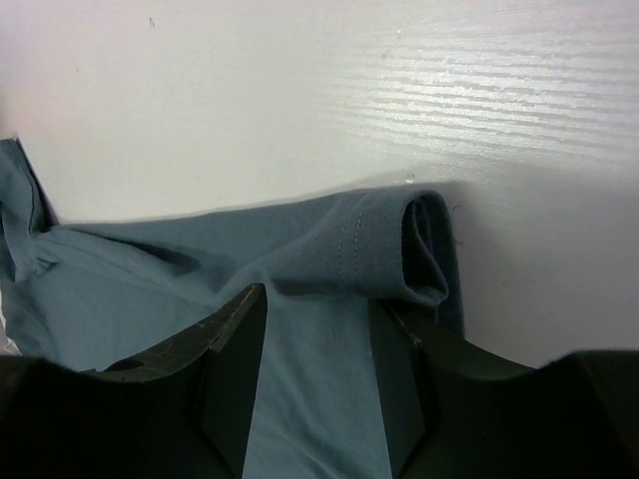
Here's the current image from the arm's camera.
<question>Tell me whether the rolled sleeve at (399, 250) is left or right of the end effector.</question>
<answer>right</answer>
